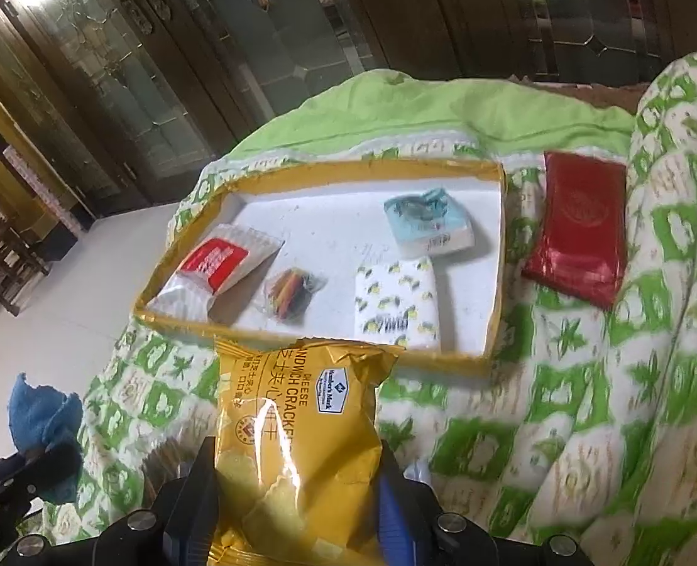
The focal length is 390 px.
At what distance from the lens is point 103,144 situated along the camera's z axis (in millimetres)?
1686

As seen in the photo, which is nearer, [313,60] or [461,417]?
[461,417]

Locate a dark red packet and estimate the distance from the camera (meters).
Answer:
[577, 227], 0.245 meters

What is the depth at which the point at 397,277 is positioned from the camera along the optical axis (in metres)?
0.260

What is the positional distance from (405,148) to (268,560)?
0.349 meters

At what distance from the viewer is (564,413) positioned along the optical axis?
0.595 ft

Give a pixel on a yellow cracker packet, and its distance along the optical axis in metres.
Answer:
(298, 433), 0.096 metres

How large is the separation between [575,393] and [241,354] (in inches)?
7.16

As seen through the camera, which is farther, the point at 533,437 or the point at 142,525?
the point at 533,437

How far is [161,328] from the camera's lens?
0.296 m

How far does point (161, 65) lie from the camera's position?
1.178 meters

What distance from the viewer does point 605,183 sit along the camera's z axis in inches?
10.34

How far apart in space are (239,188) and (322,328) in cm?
21.5

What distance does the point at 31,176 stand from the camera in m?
1.816

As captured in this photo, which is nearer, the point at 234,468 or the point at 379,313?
the point at 234,468

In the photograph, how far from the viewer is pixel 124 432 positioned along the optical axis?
0.890 ft

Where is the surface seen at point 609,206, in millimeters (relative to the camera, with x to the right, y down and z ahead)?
(201, -66, 245)

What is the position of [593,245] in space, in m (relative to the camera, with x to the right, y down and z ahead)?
(0.173, -0.033, 0.233)

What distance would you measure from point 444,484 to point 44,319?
2259 mm

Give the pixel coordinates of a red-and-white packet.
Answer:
[217,267]

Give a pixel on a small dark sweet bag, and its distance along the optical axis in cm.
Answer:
[291, 292], 29.8 cm

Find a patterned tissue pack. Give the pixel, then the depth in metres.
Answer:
(396, 302), 0.247 metres

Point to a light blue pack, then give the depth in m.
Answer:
(428, 220), 0.271 m
